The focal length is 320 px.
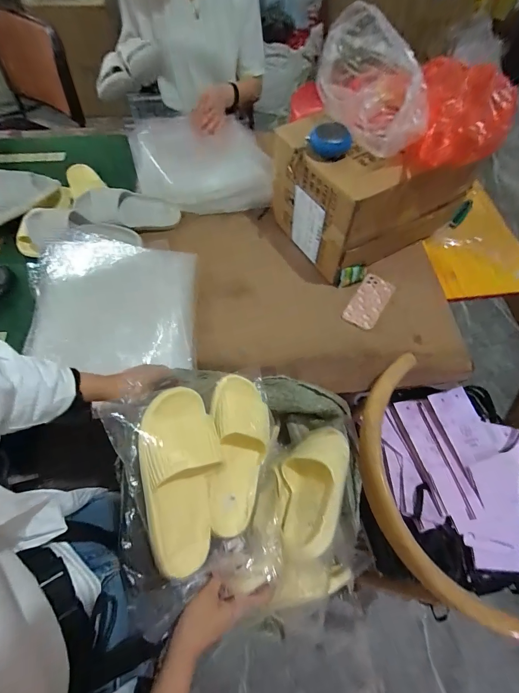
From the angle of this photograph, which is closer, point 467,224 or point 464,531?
point 464,531

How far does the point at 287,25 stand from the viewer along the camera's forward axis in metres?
2.049

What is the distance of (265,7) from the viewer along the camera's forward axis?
2003mm

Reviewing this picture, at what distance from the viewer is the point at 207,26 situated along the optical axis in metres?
1.053

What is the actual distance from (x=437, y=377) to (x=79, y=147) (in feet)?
3.770

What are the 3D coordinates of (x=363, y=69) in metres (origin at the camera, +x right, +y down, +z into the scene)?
(0.201, -0.529, 0.679)

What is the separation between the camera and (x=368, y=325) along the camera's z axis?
76.9 centimetres

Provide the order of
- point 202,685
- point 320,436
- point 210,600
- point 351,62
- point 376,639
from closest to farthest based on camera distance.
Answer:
point 210,600 < point 320,436 < point 351,62 < point 202,685 < point 376,639

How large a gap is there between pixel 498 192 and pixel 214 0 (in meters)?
1.565

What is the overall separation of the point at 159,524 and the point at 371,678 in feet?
3.192

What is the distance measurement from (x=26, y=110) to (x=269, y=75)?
1408 mm

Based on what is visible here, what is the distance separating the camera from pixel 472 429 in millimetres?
730

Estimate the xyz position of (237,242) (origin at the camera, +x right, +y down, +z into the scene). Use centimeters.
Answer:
(-5.9, -27.5, 90.6)

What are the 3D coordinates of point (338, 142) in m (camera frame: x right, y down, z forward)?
(0.155, -0.394, 0.675)

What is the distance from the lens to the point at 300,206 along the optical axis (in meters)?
0.789

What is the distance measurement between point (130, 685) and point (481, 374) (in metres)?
1.588

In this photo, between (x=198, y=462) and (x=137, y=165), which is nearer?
(x=198, y=462)

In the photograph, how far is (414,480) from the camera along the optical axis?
0.694 meters

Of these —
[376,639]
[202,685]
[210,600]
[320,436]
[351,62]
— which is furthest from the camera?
[376,639]

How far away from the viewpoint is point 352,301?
0.798 meters

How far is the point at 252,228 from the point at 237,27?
26.14 inches

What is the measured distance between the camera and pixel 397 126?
0.624 m

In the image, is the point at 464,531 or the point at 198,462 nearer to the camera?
the point at 198,462
